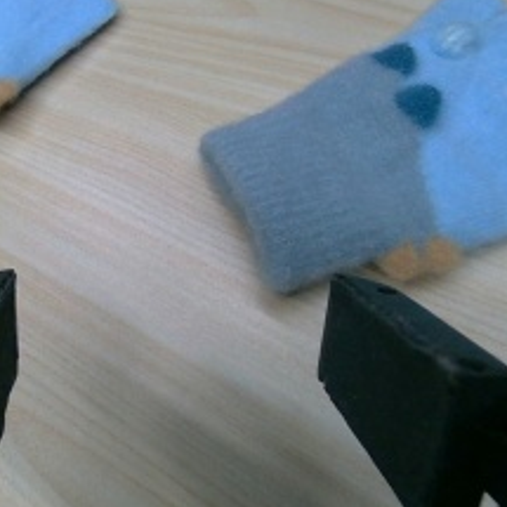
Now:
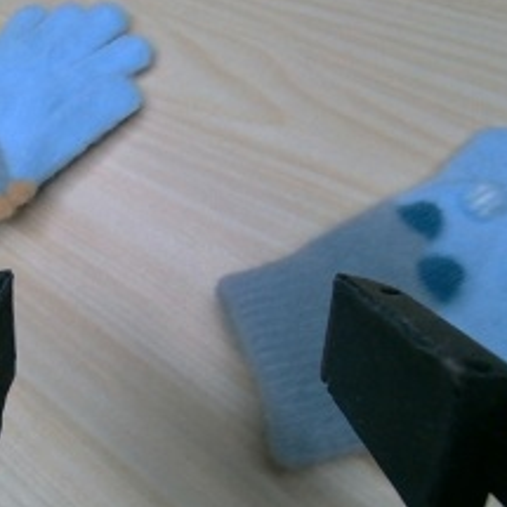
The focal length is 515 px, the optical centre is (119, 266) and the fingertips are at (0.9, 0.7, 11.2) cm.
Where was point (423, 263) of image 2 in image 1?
[400, 95]
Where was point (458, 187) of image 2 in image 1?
[429, 33]
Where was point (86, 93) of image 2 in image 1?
[62, 4]
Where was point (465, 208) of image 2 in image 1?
[437, 49]
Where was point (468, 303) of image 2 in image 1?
[448, 127]
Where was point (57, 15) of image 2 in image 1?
out of view
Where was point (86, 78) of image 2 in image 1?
out of view
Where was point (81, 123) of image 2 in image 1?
[59, 30]
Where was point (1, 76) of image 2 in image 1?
out of view
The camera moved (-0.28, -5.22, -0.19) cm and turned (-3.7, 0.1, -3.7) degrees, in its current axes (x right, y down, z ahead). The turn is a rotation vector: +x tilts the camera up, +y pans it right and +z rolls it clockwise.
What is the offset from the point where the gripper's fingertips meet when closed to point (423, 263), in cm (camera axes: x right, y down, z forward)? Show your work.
Match in image 1: (400, 95)
Lens distortion: small
With the camera's turn undone = (400, 95) rotated by (3.7, -0.1, 3.7) degrees = (417, 77)
Disparity in y = 77 − 263 = -186 px
Pixels from centre = 77 − 266 = -189 px
Depth = (focal length × move down − pixels from centre × move ahead) ÷ disparity = (515 × (-5.22) − (-189) × (-0.19)) ÷ (-186) = (-2688.3 − 35.91) ÷ (-186) = -2724.21 ÷ (-186) = 14.6 cm
Right of the camera = (x − centre x) × depth ÷ focal length = (423 − 119) × 14.6 ÷ 515 = 8.6 cm
Down from the camera = (y − centre y) × depth ÷ focal length = (263 − 266) × 14.6 ÷ 515 = -0.1 cm
Offset = (right, down, depth) − fingertips = (8.6, -0.1, 14.6) − (0.9, 0.7, 11.2) = (7.7, -0.8, 3.4) cm
Between the fingers? no
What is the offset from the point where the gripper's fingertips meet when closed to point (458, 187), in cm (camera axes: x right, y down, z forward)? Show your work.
Match in image 1: (429, 33)
Lens distortion: small
With the camera's turn undone = (429, 33) rotated by (3.7, -0.1, 3.7) degrees = (453, 13)
Disparity in y = 13 − 187 = -174 px
Pixels from centre = 13 − 266 = -253 px
Depth = (focal length × move down − pixels from centre × move ahead) ÷ disparity = (515 × (-5.22) − (-253) × (-0.19)) ÷ (-174) = (-2688.3 − 48.07) ÷ (-174) = -2736.37 ÷ (-174) = 15.7 cm
Right of the camera ≈ 10.5 cm
Down from the camera ≈ -2.4 cm
Offset = (right, down, depth) − fingertips = (10.5, -2.4, 15.7) − (0.9, 0.7, 11.2) = (9.6, -3.1, 4.5) cm
Between the fingers? no
